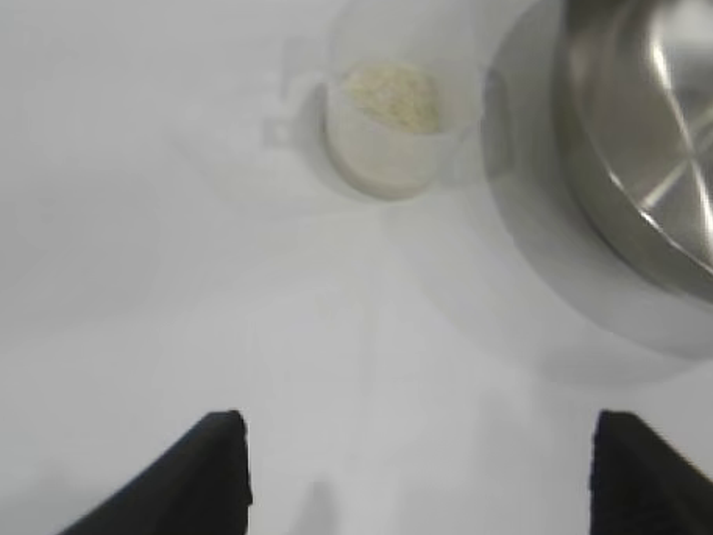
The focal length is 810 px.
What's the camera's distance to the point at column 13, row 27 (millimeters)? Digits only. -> 374
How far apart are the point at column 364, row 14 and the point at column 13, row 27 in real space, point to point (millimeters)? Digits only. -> 160
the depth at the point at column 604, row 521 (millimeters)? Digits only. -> 112
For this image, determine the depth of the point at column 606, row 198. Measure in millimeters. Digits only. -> 312
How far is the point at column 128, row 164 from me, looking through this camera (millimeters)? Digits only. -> 362
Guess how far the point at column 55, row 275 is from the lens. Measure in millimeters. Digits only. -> 342
